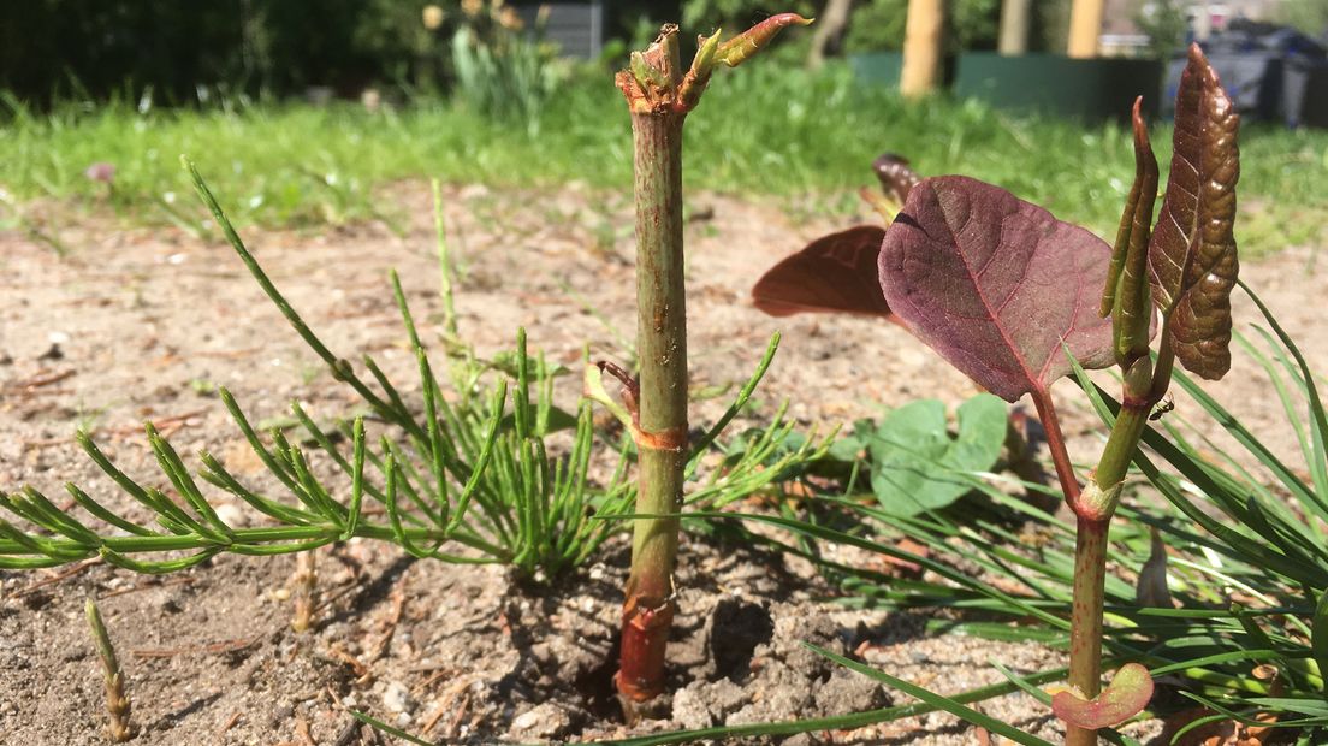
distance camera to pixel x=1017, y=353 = 14 inches
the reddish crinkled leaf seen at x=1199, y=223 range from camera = 12 inches
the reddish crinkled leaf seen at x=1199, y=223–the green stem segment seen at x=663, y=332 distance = 6 inches
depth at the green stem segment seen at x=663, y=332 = 15 inches
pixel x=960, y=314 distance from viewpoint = 14 inches
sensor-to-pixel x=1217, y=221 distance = 12 inches
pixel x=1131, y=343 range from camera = 13 inches
